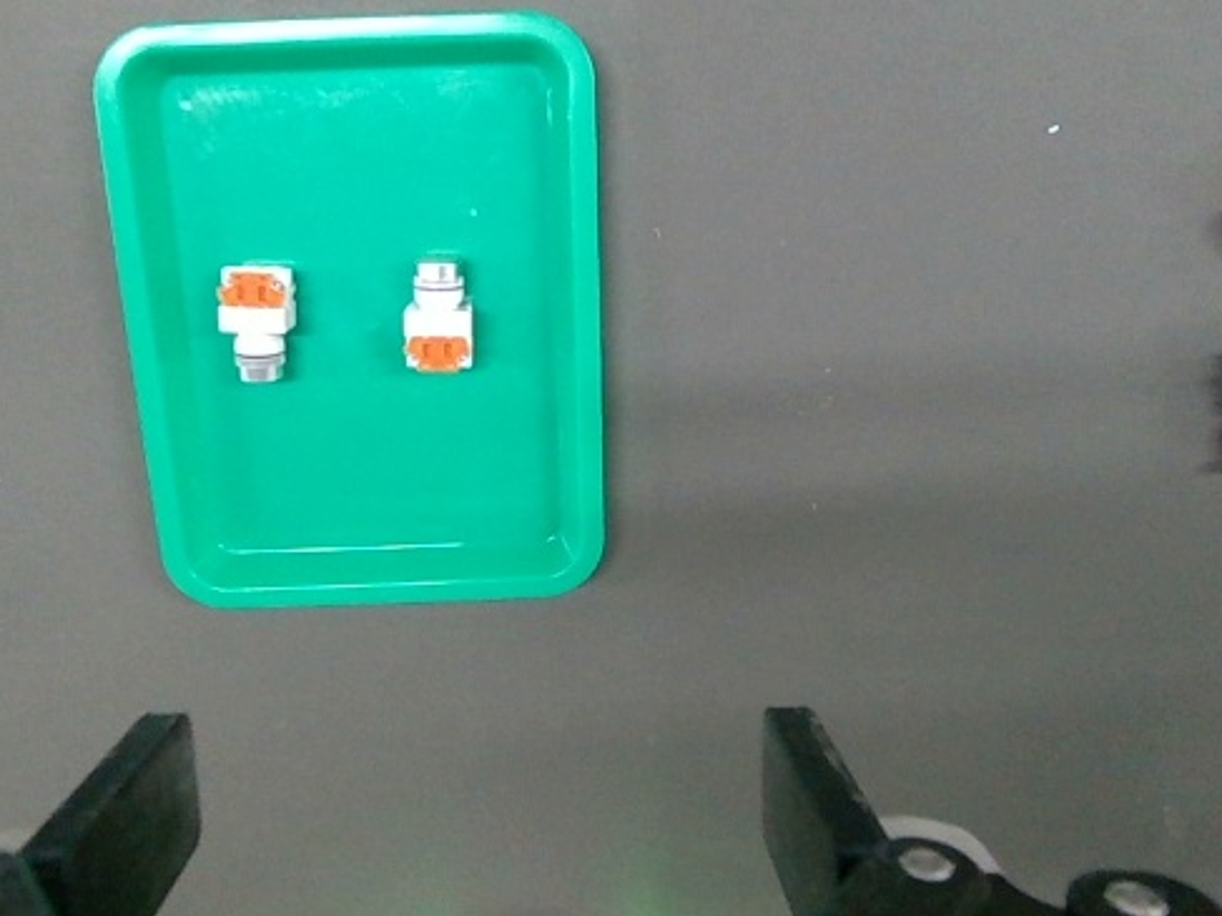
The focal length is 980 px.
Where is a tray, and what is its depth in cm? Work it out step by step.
Pixel: (360, 473)
Opposite edges: (343, 21), (363, 603)
Size in pixels = sqrt((363 - 343)**2 + (603 - 21)**2) = 582 px
Actual size ~ 33.2 cm
Distance from the camera = focal length * actual size / size in pixels = 980 * 33.2 / 582 = 55.9 cm
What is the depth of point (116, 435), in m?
0.59
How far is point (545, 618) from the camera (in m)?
0.62
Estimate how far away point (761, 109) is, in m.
0.54
